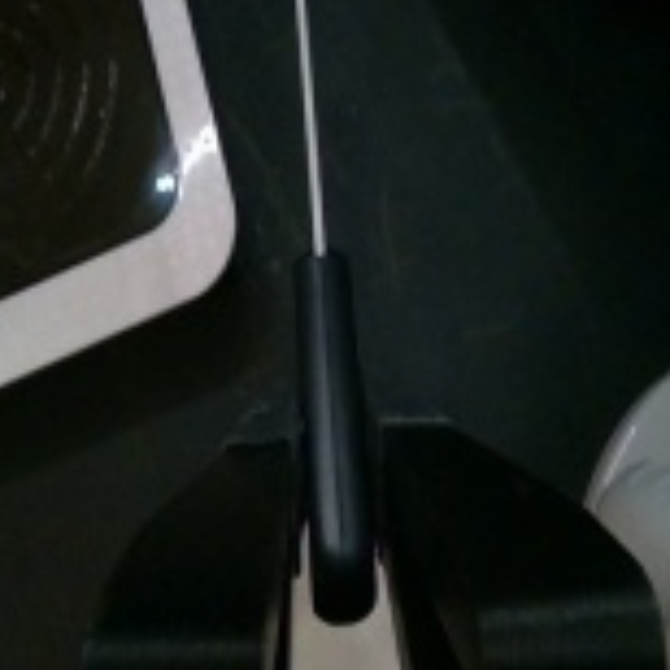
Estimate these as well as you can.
[request] Is the spot at pixel (519, 602) nearer the camera than the spot at pixel (445, 319), or is it the reverse?
[reply] the spot at pixel (519, 602)
[request] Camera distance of the spot at pixel (137, 254)? Report lengths in millimetres.
[reply] about 209 mm
[request] Tell me how far into the scene the spot at pixel (593, 289) sits, measured from the camera. Report lengths in millimetres.
[reply] about 233 mm
[request] Along the viewing direction, how far away is the spot at pixel (480, 298)? Report lengths in millimetres.
[reply] about 233 mm
[request] In the actual world, the spot at pixel (154, 454) is how far from the spot at pixel (593, 289)? Report lengths in millimetres.
[reply] about 152 mm
[request] Along the viewing direction, how far away is the spot at pixel (215, 363)? Report lengths in millimetres.
[reply] about 230 mm
[request] Give me the depth of the spot at pixel (154, 454). Report lengths in millimetres.
[reply] about 224 mm
